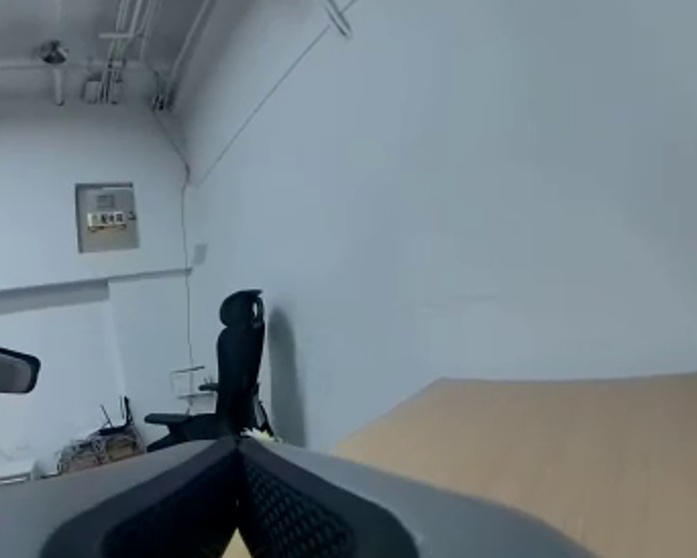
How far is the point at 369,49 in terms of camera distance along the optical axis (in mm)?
977

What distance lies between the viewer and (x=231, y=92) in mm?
1566

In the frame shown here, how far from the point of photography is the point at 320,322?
1.310 meters

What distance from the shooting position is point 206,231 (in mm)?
1986

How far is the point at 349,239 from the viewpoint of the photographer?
3.804 ft

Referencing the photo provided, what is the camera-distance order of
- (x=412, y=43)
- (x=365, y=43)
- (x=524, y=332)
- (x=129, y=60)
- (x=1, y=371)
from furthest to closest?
(x=129, y=60) > (x=365, y=43) > (x=412, y=43) > (x=524, y=332) > (x=1, y=371)

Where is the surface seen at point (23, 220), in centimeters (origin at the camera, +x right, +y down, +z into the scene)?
(-198.4, -42.1, 122.7)

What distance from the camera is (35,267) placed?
126.3 cm

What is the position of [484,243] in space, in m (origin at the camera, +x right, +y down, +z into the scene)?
(0.360, -0.093, 0.845)

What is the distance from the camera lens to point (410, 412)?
697 millimetres

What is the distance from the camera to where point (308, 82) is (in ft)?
3.882

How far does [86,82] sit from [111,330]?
1834 millimetres

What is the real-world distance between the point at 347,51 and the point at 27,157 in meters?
2.102

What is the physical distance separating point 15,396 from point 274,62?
2.460 meters

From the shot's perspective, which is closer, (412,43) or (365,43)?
(412,43)

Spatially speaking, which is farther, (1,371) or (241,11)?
(241,11)

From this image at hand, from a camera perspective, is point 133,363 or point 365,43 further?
point 133,363

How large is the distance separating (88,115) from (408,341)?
255.9 centimetres

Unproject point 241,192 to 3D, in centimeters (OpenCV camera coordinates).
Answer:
(-57.1, -49.3, 162.2)

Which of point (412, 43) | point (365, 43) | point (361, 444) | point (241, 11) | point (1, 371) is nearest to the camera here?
point (1, 371)

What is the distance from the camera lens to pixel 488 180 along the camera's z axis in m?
0.817

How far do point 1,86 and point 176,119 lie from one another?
1.396 meters

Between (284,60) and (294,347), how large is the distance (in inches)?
52.97
